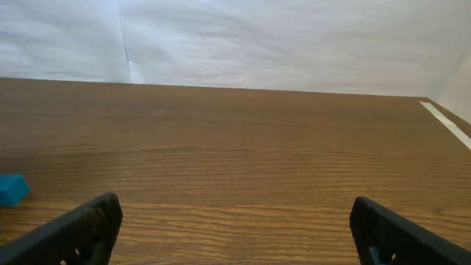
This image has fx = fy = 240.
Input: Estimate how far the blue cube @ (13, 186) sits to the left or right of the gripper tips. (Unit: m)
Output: 0.265 meters left
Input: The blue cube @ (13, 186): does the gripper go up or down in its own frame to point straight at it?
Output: Down
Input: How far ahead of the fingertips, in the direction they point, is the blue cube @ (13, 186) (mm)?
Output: About 143 millimeters
